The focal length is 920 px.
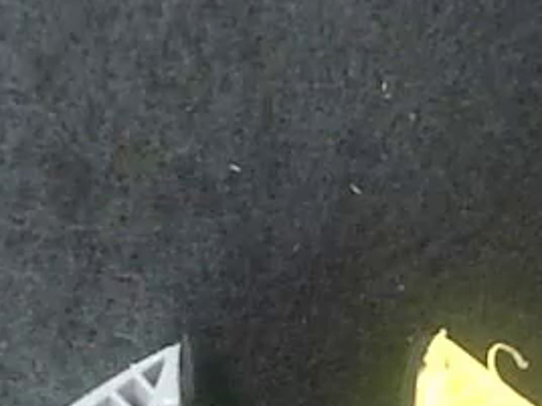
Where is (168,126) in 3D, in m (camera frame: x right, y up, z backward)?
(-0.013, 0.010, -0.120)

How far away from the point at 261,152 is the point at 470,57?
0.030 metres

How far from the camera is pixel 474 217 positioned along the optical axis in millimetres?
122

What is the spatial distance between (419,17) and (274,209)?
31 mm

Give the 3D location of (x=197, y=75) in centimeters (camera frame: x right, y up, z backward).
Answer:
(-1.0, 1.6, -12.0)

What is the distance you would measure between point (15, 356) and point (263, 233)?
0.038 meters

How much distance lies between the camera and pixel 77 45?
119mm

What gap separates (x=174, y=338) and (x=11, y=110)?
0.121ft

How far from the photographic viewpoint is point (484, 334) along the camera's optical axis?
0.124m

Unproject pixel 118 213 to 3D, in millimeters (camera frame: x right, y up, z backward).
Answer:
(-20, -1, -122)

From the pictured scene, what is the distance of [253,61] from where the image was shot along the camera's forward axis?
0.119 metres

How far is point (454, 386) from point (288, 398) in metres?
0.026

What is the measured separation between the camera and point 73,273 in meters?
0.123

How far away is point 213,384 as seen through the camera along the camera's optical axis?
0.125 meters

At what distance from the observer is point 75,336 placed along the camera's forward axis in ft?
0.408

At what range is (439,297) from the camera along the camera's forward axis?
0.124m

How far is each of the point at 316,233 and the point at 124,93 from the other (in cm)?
3.1

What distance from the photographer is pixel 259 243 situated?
0.402 feet
